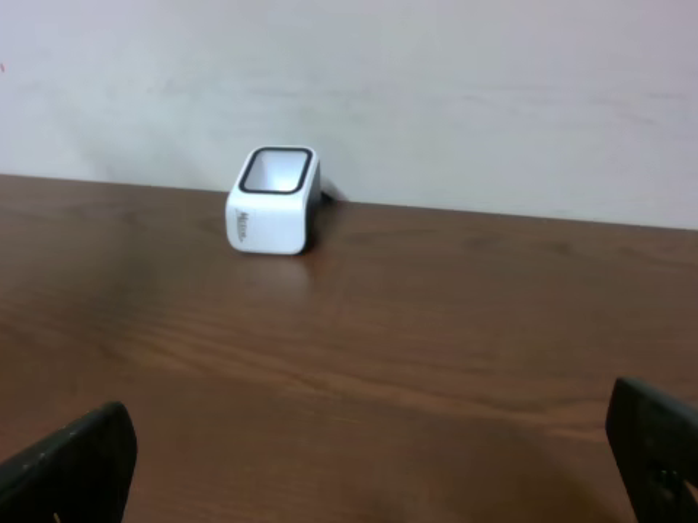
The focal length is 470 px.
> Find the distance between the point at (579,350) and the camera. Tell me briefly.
It's 36.7 centimeters away.
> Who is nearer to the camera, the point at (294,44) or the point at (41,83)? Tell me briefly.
The point at (294,44), by the look of it.
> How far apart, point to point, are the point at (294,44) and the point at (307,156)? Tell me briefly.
I get 13.6 centimeters.
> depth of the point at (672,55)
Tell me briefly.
Somewhere near 46.0 centimeters.
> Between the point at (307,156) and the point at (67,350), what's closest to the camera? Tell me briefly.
Should be the point at (67,350).
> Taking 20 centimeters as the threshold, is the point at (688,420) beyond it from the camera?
No.
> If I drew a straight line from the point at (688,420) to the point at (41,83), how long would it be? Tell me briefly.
Around 79.6 centimeters.
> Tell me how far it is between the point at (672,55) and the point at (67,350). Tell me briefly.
Just about 62.1 centimeters.
